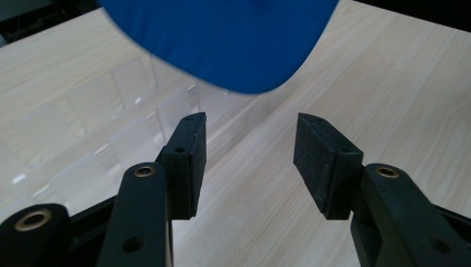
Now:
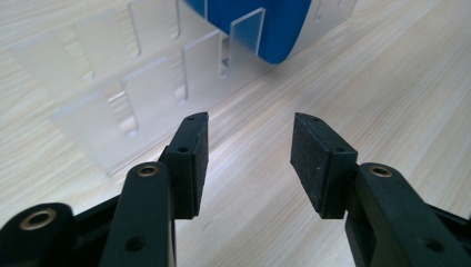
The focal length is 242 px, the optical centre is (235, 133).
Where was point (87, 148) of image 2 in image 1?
hidden
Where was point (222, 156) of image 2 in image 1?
hidden
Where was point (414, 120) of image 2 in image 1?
hidden
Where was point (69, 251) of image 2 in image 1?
on the gripper
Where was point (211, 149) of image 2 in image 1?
hidden
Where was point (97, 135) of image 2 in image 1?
hidden
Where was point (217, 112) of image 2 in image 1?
hidden
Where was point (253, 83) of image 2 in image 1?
hidden
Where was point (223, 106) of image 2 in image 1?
hidden
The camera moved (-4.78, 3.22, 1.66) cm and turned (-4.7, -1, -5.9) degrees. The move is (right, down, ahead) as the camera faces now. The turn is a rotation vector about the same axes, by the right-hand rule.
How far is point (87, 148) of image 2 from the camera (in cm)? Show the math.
In image 1: hidden, so can't triangulate
Estimated depth ≈ 13.4 cm
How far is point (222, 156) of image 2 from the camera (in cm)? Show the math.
In image 1: hidden, so can't triangulate
Estimated depth ≈ 17.5 cm
